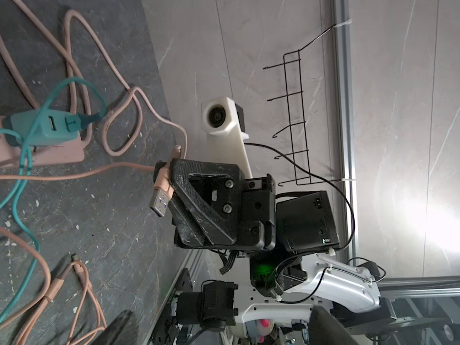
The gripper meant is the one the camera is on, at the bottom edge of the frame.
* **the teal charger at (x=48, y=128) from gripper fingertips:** 0.224 metres
